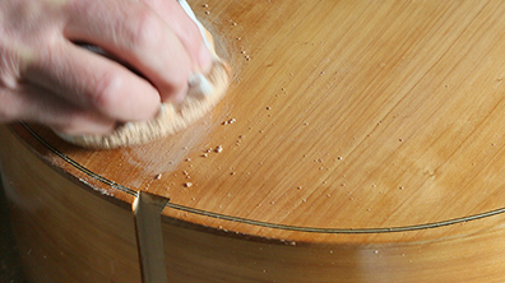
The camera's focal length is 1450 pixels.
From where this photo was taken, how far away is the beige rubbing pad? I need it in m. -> 0.656
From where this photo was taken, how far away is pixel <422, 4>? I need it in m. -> 0.727
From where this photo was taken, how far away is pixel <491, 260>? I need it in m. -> 0.623
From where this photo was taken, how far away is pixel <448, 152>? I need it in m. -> 0.644
